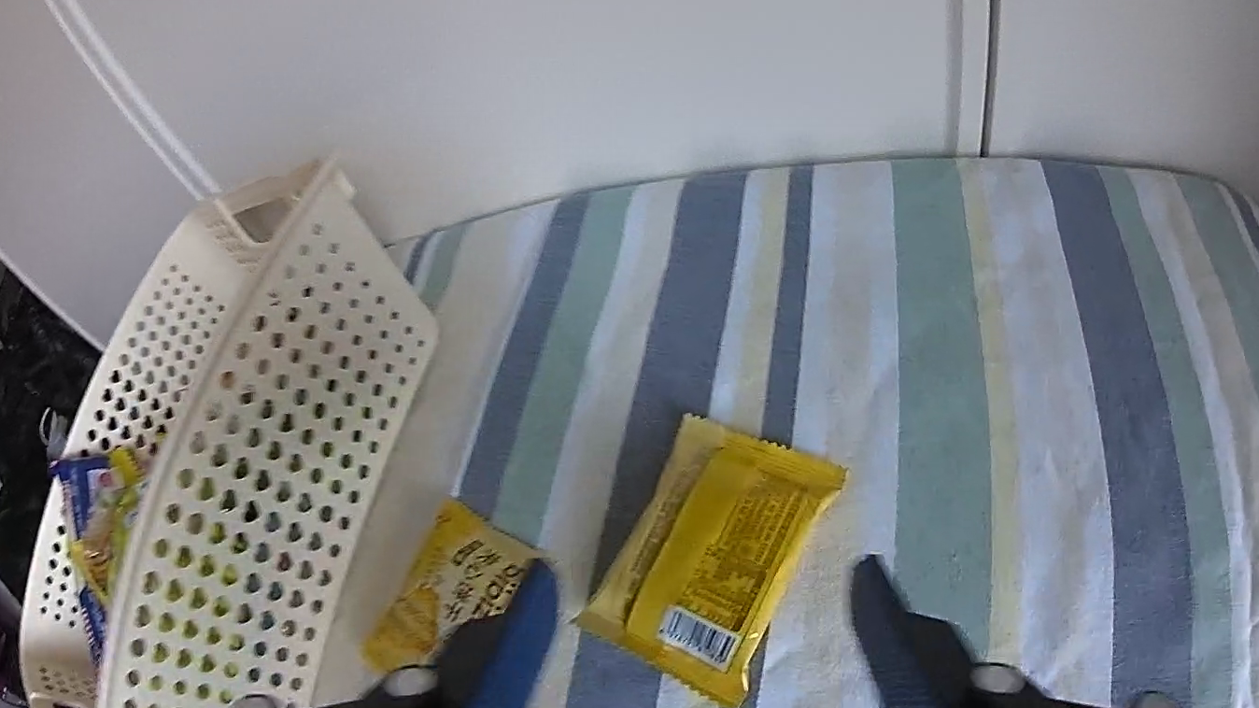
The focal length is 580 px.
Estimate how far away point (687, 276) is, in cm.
22.0
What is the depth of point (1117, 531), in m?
0.140
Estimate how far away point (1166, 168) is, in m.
0.197
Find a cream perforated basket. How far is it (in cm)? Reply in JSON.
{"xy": [267, 357], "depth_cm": 14.7}
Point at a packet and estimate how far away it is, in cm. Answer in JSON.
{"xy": [693, 588], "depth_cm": 15.3}
